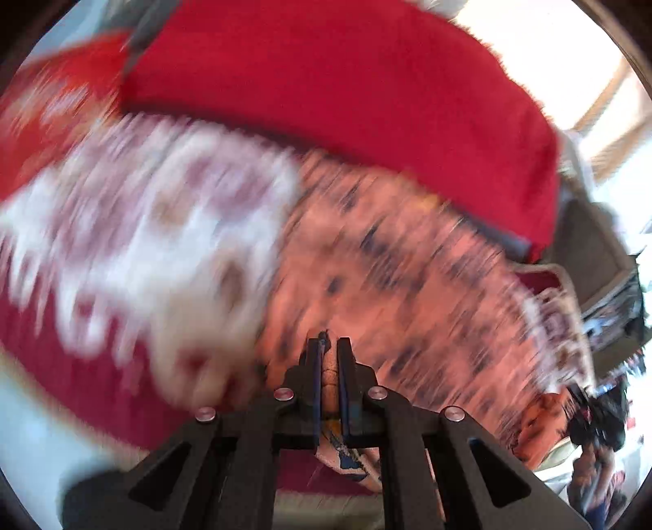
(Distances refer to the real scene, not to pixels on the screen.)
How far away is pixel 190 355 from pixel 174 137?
0.299m

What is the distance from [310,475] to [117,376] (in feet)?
0.508

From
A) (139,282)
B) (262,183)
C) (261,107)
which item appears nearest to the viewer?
(139,282)

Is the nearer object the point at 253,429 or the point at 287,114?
the point at 253,429

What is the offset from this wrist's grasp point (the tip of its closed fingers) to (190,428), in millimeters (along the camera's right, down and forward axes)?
(-39, 10, -73)

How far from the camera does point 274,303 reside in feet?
0.674

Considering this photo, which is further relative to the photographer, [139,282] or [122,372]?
[139,282]

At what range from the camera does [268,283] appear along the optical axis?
221 mm

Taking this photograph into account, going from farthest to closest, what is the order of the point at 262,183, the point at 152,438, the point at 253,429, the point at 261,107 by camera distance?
the point at 261,107 > the point at 262,183 > the point at 152,438 > the point at 253,429

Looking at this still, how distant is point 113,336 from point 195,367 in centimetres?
6.7

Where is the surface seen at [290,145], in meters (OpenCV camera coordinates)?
(-0.057, -0.230, 0.395)

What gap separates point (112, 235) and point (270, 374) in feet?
0.588

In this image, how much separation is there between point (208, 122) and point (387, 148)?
341 mm

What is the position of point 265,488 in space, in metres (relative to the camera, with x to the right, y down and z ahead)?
(-0.014, 0.049, 0.042)

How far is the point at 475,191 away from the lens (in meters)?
0.490

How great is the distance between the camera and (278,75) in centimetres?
36.1

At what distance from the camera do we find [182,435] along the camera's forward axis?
0.177 ft

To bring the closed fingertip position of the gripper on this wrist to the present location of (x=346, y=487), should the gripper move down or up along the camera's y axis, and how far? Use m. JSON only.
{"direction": "down", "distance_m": 0.127}

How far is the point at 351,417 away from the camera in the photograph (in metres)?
0.071

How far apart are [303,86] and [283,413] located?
1.671ft

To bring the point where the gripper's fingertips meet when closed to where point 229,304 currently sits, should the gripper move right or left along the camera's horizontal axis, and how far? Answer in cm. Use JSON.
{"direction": "left", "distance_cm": 7.5}

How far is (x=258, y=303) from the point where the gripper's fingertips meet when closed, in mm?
93

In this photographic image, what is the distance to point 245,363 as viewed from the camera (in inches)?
6.76

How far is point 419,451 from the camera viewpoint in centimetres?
5.0

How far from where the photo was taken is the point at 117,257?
152 millimetres

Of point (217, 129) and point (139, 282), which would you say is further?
point (217, 129)

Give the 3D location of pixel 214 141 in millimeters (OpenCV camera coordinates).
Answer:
(-149, -185, 284)
